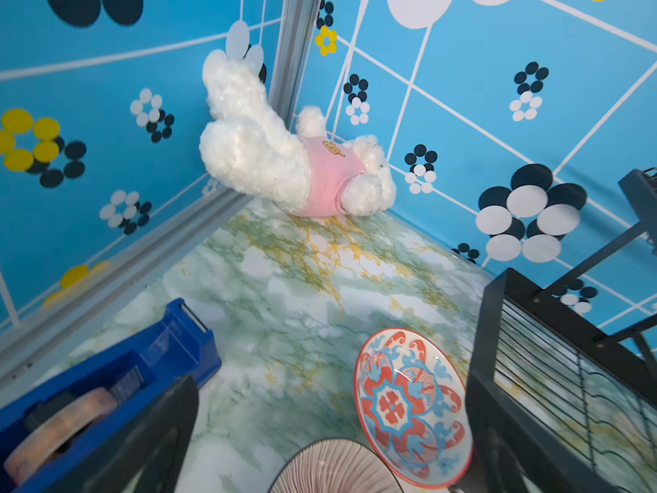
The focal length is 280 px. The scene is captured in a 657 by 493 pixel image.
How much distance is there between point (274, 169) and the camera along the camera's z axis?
34.4cm

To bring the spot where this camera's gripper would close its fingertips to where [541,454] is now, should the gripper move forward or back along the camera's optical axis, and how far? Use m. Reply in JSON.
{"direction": "back", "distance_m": 0.032}

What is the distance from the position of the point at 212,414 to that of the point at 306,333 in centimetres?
11.8

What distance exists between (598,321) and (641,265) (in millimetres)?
127

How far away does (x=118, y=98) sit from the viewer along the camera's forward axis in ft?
0.828

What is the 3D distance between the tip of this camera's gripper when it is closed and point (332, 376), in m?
0.227

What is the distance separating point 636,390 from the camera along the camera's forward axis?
0.413 m

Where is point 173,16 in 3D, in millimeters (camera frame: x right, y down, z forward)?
(-154, -213, 261)

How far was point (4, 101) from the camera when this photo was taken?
7.34 inches

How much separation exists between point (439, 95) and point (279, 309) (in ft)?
1.227

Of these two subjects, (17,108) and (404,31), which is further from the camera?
(404,31)

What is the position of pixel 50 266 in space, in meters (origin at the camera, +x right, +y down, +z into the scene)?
(-0.276, 0.018, 0.272)

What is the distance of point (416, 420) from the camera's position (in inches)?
11.68

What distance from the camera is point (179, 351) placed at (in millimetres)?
249

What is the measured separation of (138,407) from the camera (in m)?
0.206

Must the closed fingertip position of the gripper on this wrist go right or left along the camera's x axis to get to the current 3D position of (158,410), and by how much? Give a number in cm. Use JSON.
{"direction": "left", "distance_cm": 4.6}

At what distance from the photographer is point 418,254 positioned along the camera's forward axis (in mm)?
475

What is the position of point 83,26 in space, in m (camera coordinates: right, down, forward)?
(-0.190, -0.159, 0.204)

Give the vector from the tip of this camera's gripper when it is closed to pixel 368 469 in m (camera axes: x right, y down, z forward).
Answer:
(0.032, 0.119, 0.129)

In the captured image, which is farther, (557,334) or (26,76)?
(557,334)

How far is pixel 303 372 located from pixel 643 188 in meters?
0.423

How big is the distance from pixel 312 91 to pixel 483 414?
506 millimetres

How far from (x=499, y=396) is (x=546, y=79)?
1.435ft

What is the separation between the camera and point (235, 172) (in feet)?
1.042

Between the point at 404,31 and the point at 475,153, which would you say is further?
the point at 475,153

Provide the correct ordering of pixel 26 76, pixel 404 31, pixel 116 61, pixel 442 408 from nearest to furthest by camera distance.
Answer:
1. pixel 26 76
2. pixel 116 61
3. pixel 442 408
4. pixel 404 31

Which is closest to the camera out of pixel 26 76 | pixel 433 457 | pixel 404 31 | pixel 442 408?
pixel 26 76
